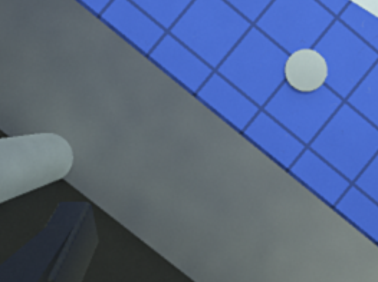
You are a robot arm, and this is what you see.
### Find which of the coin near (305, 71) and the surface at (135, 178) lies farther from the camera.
the surface at (135, 178)

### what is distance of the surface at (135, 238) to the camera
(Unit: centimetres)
96.1 centimetres

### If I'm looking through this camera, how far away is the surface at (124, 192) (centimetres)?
97.1 centimetres

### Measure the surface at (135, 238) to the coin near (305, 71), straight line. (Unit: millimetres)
768 millimetres

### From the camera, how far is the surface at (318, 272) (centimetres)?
94.8 centimetres

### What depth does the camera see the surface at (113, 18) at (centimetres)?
24.4 centimetres

